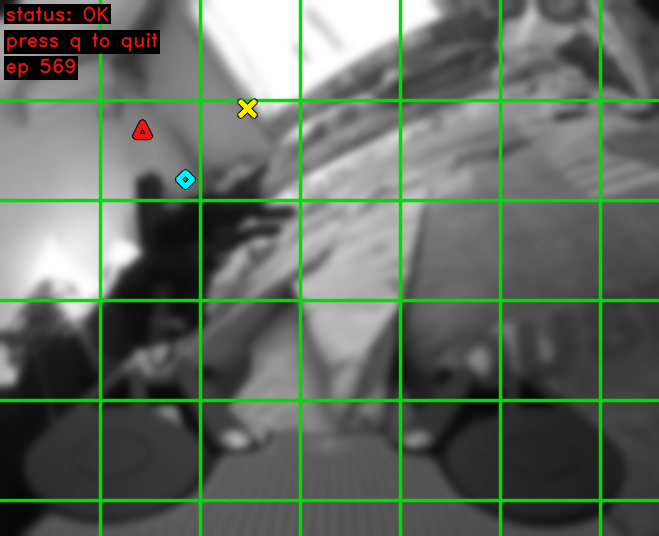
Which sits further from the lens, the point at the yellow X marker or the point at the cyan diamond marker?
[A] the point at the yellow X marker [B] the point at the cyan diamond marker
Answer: B
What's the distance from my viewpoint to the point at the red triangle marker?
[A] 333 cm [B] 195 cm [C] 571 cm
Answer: B
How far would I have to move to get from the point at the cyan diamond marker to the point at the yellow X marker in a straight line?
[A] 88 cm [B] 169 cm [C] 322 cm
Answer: A
